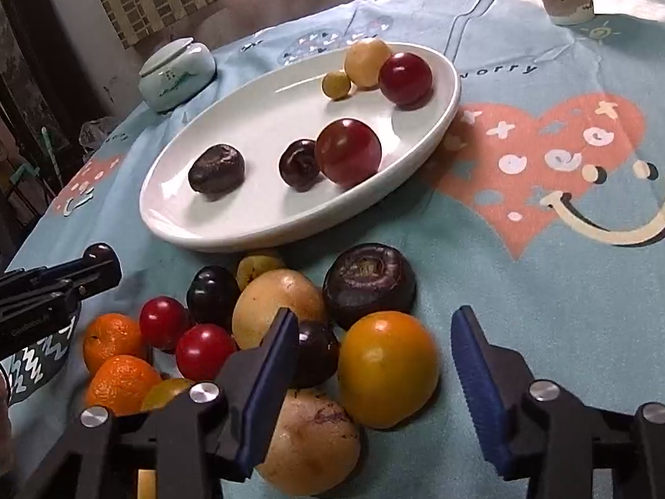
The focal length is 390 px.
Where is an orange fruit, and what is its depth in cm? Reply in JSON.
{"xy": [388, 369], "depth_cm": 12.3}
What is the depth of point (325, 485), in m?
0.111
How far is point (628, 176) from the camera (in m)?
0.175
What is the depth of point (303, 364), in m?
0.135
